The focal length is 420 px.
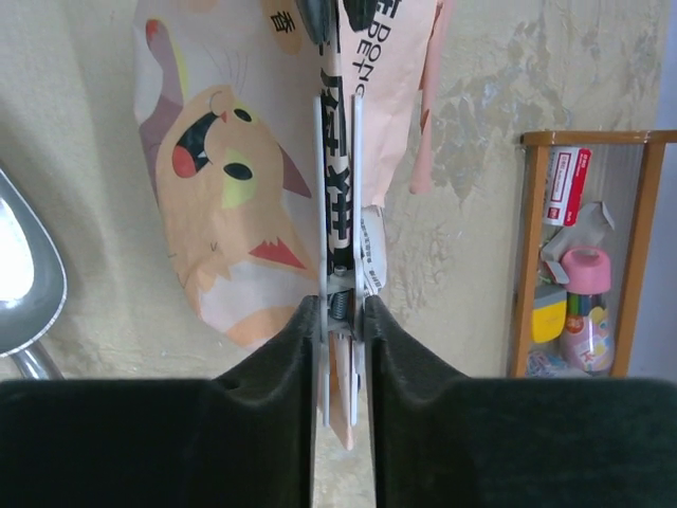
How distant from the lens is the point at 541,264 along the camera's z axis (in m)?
0.42

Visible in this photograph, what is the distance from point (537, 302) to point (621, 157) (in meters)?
0.18

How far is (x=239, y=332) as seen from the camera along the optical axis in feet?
0.63

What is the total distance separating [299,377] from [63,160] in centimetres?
23.0

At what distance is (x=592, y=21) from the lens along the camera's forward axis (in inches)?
15.05

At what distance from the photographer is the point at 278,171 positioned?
177 millimetres

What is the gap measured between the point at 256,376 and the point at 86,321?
0.23 m

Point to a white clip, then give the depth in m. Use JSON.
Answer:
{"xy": [323, 212], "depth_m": 0.145}

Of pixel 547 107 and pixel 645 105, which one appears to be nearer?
pixel 547 107

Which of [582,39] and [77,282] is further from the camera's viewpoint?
[582,39]

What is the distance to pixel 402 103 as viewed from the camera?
20.4 cm

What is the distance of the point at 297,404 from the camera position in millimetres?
83

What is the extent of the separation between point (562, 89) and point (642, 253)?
0.21 m

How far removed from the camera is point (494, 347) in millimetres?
421

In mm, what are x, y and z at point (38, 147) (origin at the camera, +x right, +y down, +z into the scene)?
(-173, -63, 231)

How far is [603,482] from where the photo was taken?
1.17 inches

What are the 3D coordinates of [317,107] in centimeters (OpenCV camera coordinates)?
(-0.9, -4.9, 13.4)

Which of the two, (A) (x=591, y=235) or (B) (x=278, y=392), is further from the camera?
(A) (x=591, y=235)
